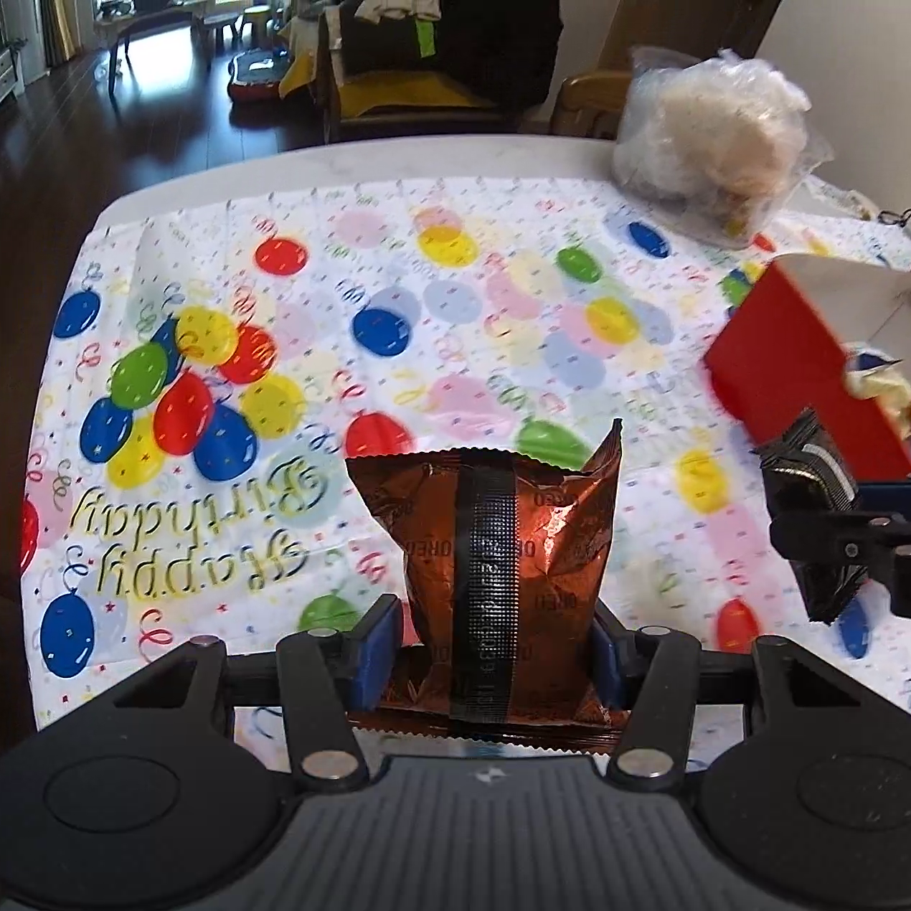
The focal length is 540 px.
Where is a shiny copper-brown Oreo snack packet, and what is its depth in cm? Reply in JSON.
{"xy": [503, 539], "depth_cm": 13.0}
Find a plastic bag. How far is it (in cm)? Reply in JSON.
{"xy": [715, 140], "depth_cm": 38.6}
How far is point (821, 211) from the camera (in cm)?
62.9
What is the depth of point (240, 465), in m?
0.275
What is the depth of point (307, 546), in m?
0.263
